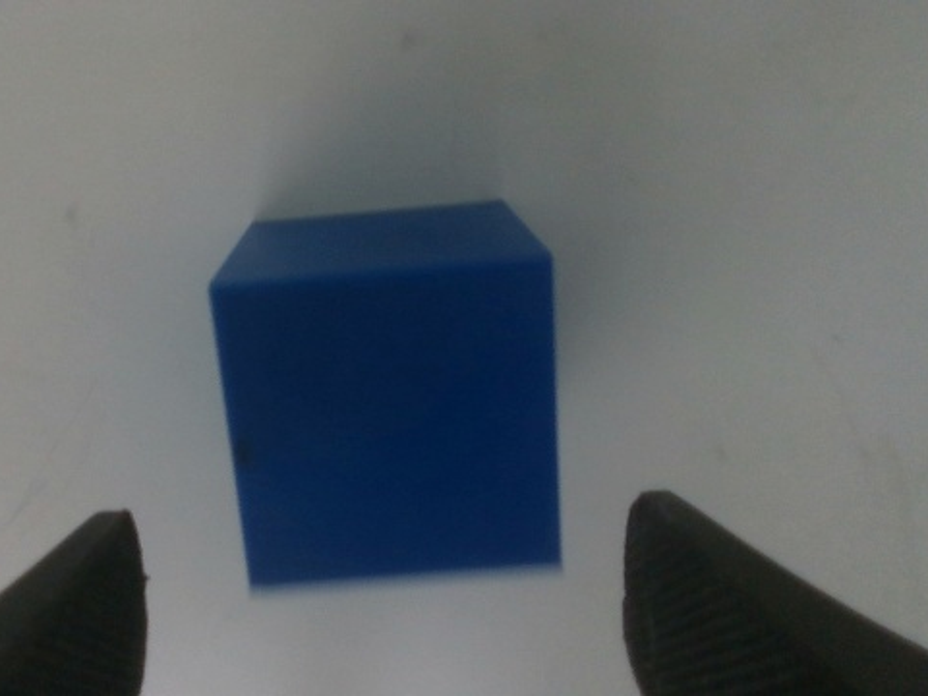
If the jaws kept going straight ahead, would they pass within 1.4 cm of the blue cube at pixel (381, 308)? Answer yes or no. Answer: No
If the hand keeps moving straight where it points, how far until the fingertips are level with the blue cube at pixel (381, 308)? Roughly is fine. Answer: Close to 2 cm.
